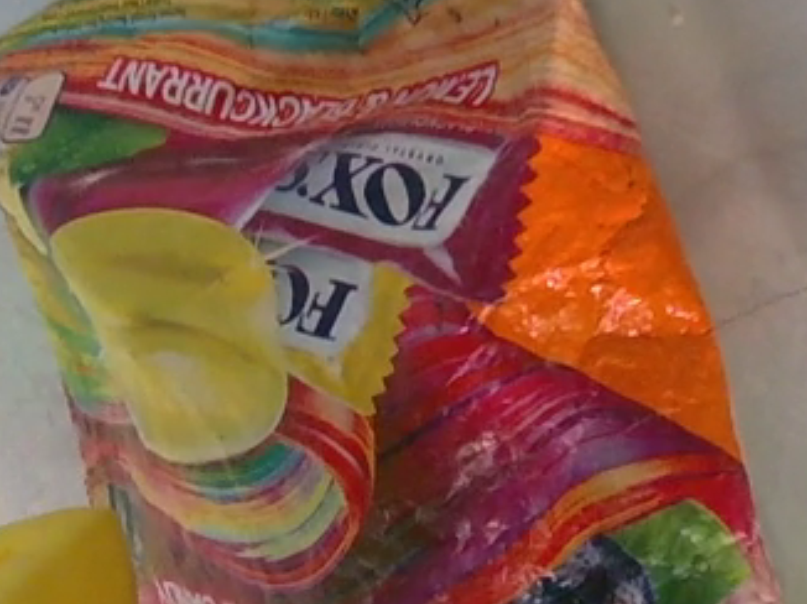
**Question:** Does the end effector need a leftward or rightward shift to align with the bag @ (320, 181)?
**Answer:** I'd say left.

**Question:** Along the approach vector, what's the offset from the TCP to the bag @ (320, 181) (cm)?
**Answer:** 2.4 cm ahead.

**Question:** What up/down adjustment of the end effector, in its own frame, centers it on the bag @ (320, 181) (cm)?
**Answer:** The gripper should go 2.8 cm up.

